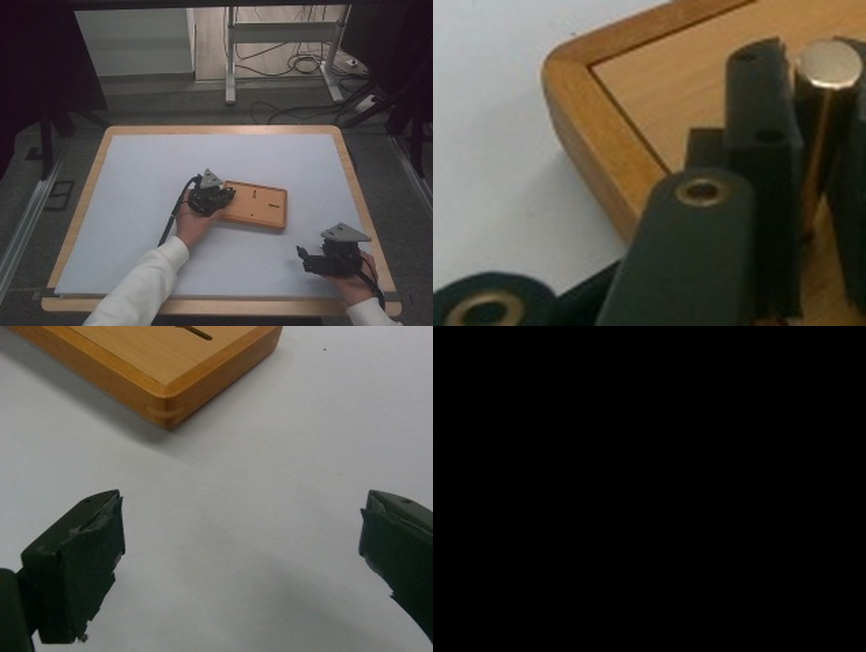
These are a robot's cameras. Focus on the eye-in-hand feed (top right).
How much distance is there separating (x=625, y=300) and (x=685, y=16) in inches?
3.65

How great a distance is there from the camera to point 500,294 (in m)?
0.07

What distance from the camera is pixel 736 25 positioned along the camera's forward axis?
139mm

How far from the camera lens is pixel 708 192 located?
76 millimetres

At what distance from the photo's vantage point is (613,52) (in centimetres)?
13.3

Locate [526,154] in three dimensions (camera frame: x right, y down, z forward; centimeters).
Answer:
(-2.7, -0.2, 15.6)

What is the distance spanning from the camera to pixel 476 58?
0.17 metres

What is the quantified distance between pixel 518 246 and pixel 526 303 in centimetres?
7.9

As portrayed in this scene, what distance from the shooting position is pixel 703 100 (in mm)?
122

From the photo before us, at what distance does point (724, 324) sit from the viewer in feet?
0.19

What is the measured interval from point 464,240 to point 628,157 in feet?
0.17

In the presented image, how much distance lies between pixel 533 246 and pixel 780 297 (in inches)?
2.81

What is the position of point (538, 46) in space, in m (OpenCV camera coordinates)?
(-0.028, -0.031, 0.174)

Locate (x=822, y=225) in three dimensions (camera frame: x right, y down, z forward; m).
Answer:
(0.029, 0.011, 0.106)

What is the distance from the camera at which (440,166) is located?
15.5 centimetres

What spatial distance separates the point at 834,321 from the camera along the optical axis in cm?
9.3
